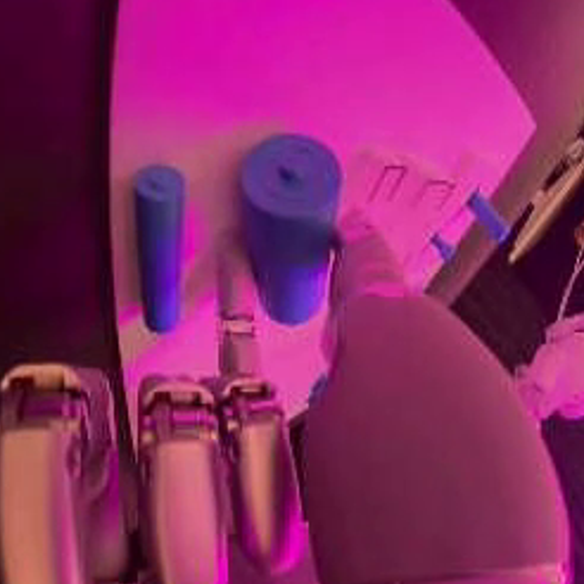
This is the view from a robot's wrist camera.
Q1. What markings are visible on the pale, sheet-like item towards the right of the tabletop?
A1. Dark, angular line outlines

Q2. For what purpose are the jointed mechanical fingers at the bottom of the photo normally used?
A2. Grasping objects

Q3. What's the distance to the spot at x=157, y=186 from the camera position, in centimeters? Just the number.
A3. 8.1

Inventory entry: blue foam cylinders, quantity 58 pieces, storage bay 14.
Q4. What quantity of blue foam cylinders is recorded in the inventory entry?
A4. 58 pieces

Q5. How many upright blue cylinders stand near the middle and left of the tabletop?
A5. Two

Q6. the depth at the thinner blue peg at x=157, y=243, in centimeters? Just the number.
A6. 8.7

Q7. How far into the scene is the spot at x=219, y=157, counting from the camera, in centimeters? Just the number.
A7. 10.1

